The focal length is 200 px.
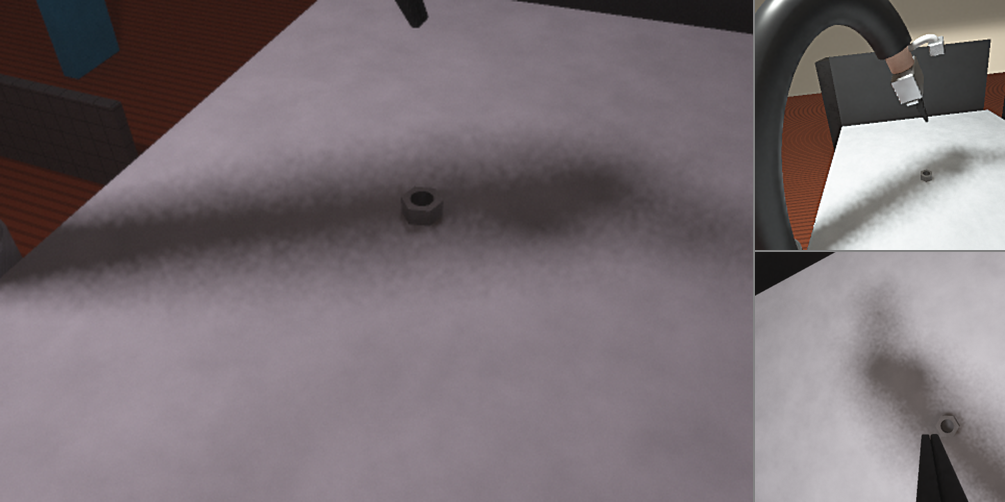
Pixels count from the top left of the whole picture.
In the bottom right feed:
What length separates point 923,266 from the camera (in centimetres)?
38.1

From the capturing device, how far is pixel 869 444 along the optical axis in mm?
375

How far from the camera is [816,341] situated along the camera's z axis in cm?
46.4

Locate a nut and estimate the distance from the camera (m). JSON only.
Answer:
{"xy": [941, 428], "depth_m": 0.309}

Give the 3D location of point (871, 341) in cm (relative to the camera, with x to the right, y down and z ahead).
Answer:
(-1.5, -7.0, 40.6)

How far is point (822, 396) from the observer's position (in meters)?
0.435

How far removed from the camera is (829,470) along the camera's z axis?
1.320ft

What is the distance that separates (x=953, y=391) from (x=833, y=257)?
0.397 metres

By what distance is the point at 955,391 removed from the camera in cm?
32.2

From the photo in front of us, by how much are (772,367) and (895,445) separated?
1.098 ft

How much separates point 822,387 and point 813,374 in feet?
0.127

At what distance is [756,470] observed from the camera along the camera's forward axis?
47.9 cm

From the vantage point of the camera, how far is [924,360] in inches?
13.90

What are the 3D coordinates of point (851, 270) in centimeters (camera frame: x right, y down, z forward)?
(-5.7, -22.8, 45.3)

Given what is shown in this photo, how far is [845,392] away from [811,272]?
0.976 ft
